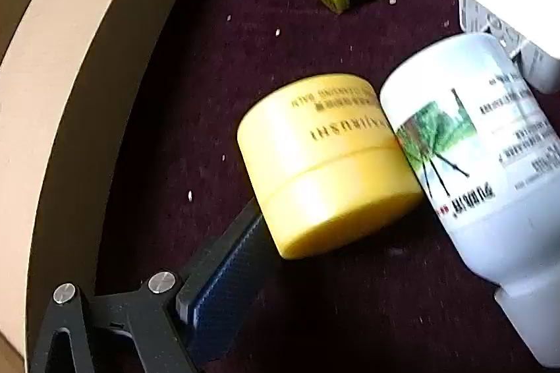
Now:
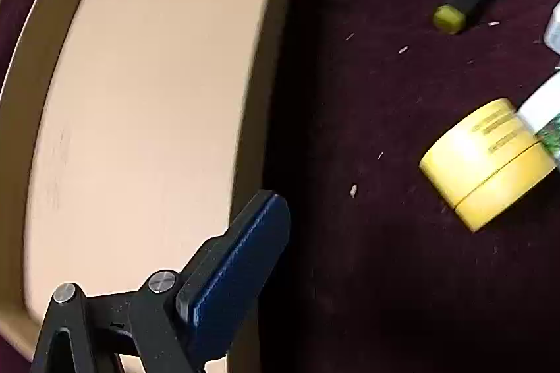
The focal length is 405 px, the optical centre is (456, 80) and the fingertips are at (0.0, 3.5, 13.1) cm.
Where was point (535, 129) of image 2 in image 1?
[394, 127]
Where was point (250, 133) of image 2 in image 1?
[82, 121]
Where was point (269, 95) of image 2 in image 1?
[139, 85]
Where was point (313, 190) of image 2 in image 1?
[152, 197]
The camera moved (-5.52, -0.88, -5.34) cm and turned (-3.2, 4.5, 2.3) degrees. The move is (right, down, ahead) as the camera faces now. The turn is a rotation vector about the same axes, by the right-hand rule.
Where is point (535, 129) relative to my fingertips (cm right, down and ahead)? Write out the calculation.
Same point in image 1: (394, 127)
Lens distortion: small
Corrected for the turn = (394, 127) rotated by (3.2, -4.5, -2.3) degrees = (363, 108)
Disparity in x = 363 − 535 = -172 px
Pixels from centre = 363 − 456 = -93 px
Depth = (focal length × move right − pixels from centre × move ahead) ÷ disparity = (405 × (-5.52) − (-93) × (-5.34)) ÷ (-172) = (-2235.6 − 496.62) ÷ (-172) = -2732.22 ÷ (-172) = 15.9 cm
Right of the camera = (x − centre x) × depth ÷ focal length = (535 − 456) × 15.9 ÷ 405 = 3.1 cm
Down from the camera = (y − centre y) × depth ÷ focal length = (129 − 80) × 15.9 ÷ 405 = 1.9 cm
From the fingertips = (right, down, depth) − fingertips = (3.1, 1.9, 15.9) − (0.0, 3.5, 13.1) = (3.1, -1.6, 2.8) cm
Would closing now pinch that exact spot? no
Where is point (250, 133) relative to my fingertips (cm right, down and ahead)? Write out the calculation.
Same point in image 1: (82, 121)
Lens distortion: too large to triangulate
Depth ≈ 13.8 cm
Right of the camera ≈ -7.8 cm
Down from the camera ≈ 2.0 cm
From the fingertips = (right, down, depth) − fingertips = (-7.8, 2.0, 13.8) − (0.0, 3.5, 13.1) = (-7.8, -1.5, 0.7) cm
Would closing now pinch that exact spot? no
